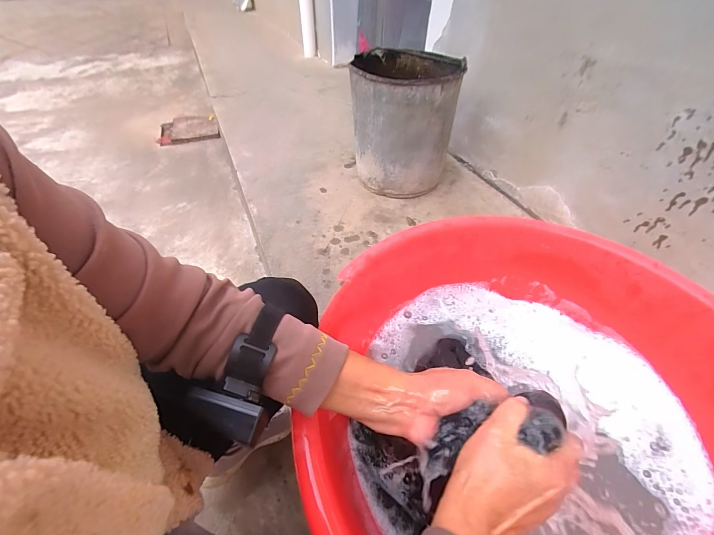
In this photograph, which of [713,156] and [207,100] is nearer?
[713,156]

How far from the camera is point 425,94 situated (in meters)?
0.711

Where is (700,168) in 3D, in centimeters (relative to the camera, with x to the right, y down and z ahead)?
(57.1, -16.4, 52.2)

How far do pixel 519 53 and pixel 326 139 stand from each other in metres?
0.663

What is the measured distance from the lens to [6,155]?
0.166 meters

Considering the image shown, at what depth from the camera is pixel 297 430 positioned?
1.111ft

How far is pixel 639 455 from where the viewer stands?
42.4cm

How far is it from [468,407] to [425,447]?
54 millimetres

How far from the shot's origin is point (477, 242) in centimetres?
57.0

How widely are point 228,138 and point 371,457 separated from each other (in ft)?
4.028

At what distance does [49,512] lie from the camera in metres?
0.110

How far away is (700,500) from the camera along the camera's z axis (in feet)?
1.285

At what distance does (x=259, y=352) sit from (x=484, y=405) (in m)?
0.211

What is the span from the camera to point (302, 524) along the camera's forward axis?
60.4cm

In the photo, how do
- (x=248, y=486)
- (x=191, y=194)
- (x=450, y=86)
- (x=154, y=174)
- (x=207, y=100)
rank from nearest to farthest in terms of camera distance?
(x=248, y=486)
(x=450, y=86)
(x=191, y=194)
(x=154, y=174)
(x=207, y=100)

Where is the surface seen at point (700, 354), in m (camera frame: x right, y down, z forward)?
(0.495, 0.126, 0.453)

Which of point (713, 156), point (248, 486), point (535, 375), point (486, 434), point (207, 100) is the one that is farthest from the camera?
point (207, 100)

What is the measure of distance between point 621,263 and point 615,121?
312 millimetres

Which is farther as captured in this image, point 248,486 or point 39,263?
point 248,486

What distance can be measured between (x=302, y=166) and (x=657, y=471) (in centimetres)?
103.6

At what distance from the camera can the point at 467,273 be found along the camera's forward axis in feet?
2.008

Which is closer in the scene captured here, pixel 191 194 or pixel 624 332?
pixel 624 332

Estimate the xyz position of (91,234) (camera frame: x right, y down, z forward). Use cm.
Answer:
(-16.6, -2.0, 19.6)
